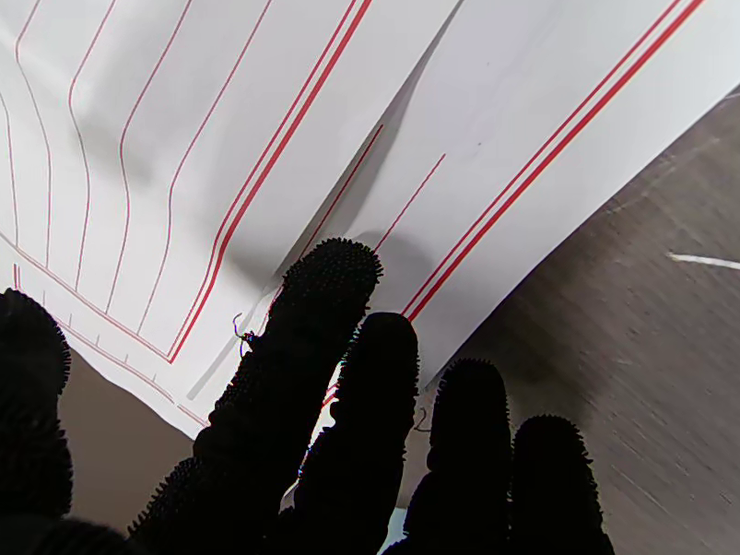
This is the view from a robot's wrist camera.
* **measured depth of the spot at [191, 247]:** 6in
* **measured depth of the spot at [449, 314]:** 6in
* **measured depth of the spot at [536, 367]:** 6in
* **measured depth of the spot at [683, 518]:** 7in
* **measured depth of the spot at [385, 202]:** 5in
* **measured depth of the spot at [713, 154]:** 4in
